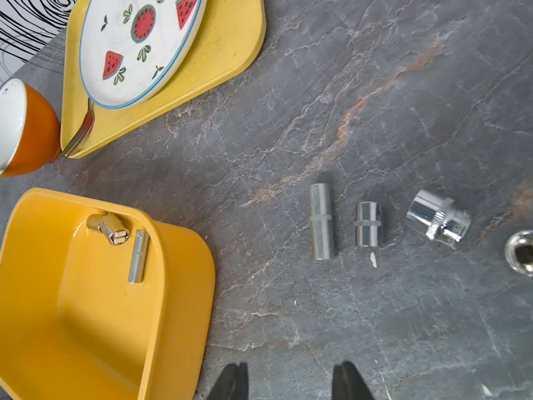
Input: Distance, please: fingertips to the yellow tray at 223,53. Answer in centimetres.
Output: ~26.8 cm
